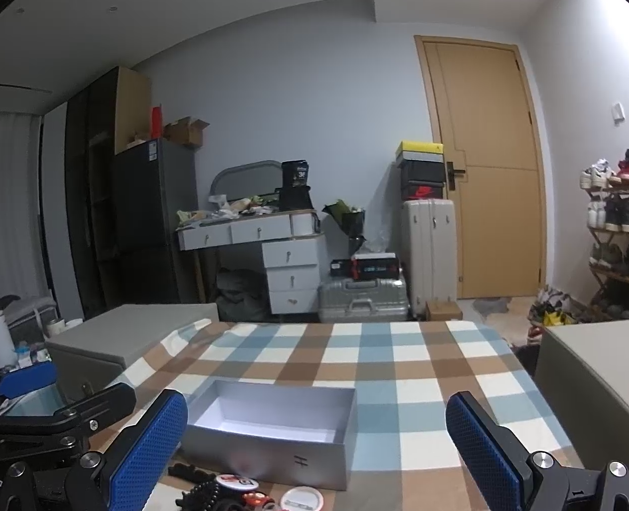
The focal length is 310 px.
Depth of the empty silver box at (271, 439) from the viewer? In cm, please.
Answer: Around 24.4 cm
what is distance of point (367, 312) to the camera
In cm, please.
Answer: Around 158.4 cm
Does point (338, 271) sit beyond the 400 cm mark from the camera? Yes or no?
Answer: No
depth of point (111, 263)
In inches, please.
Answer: Around 88.6 in
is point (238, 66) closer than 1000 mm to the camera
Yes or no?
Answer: No
